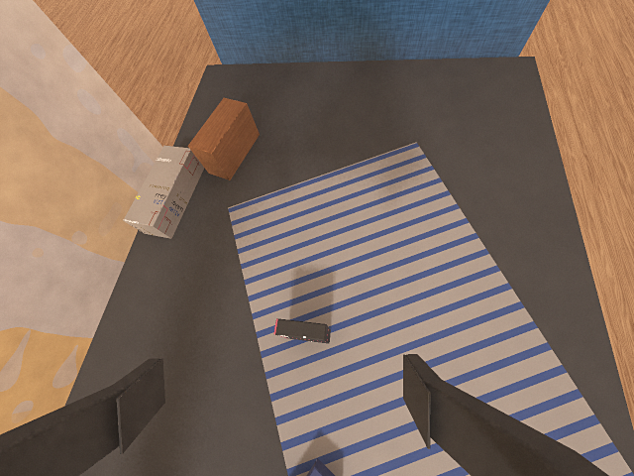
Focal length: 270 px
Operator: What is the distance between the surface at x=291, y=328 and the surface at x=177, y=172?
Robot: Around 256 millimetres.
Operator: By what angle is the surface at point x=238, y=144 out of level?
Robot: Around 90 deg.
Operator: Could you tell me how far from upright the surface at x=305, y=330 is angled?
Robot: Around 90 deg.
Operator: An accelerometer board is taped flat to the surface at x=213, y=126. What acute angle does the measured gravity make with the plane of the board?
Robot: Around 90 deg.
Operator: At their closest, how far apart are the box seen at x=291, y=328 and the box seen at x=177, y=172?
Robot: Around 197 millimetres.
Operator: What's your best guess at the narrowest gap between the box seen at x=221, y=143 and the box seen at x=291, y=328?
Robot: Around 219 millimetres.
